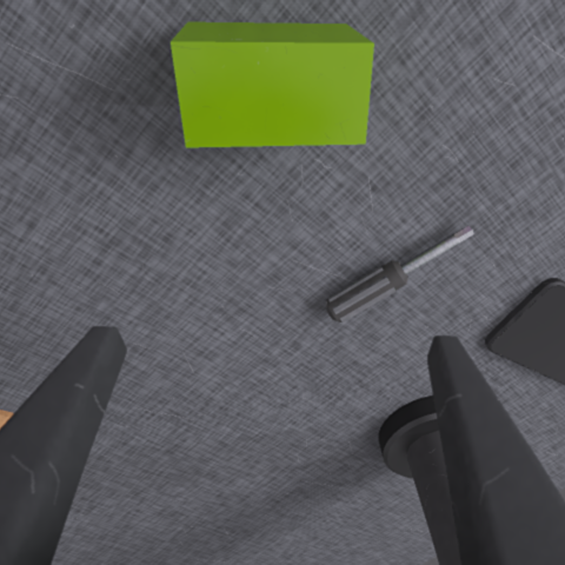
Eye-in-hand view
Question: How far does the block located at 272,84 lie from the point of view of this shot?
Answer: about 16.4cm

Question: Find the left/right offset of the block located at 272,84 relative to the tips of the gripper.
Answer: left by 0.7cm

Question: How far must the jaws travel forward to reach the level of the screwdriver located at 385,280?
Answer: about 11.8cm

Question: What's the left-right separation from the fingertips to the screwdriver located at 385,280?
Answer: right by 4.9cm

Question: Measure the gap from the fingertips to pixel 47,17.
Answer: about 17.7cm

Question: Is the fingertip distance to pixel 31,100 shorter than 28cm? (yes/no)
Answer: yes

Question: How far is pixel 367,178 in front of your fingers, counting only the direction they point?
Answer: about 14.4cm

